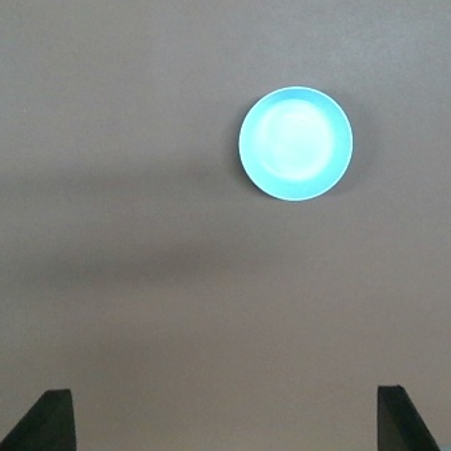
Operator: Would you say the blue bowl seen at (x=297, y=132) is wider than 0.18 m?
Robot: no
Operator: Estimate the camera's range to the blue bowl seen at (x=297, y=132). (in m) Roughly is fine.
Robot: 0.58 m
